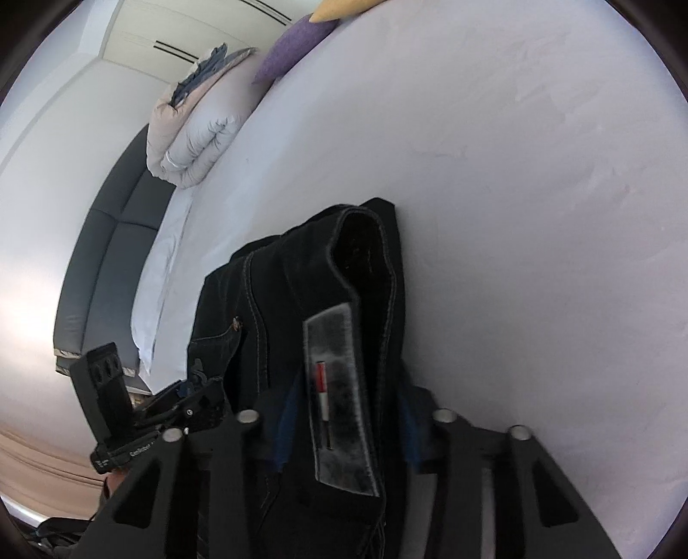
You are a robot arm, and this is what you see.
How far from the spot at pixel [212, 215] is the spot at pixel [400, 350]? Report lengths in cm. Somewhere around 59.8 cm.
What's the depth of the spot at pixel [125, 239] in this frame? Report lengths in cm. About 111.6 cm.
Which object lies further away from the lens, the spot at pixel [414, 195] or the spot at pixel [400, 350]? The spot at pixel [414, 195] is further away.
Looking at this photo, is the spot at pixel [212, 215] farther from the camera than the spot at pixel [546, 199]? yes
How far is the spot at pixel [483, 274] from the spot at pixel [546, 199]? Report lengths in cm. The distance is about 4.5 cm.
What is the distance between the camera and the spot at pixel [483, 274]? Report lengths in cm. Around 9.7 cm.
